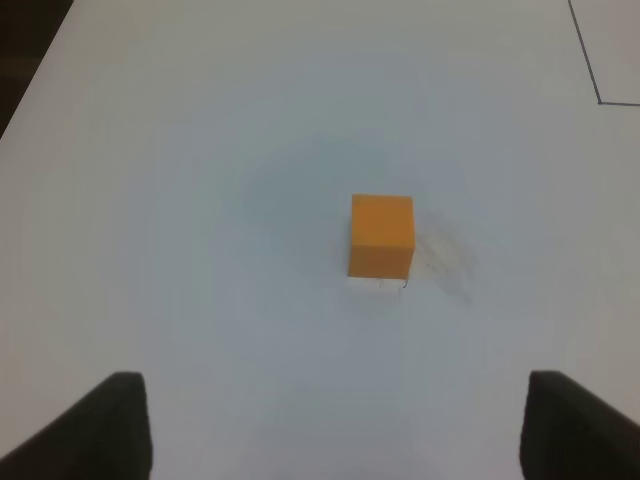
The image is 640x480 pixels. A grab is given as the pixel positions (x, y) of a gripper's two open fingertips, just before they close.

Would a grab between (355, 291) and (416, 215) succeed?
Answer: Yes

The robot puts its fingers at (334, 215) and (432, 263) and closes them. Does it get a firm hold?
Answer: Yes

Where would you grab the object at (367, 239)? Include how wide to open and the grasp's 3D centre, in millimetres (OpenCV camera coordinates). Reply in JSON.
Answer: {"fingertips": [[331, 244], [423, 247]], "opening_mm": 61, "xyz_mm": [35, 2, 404]}

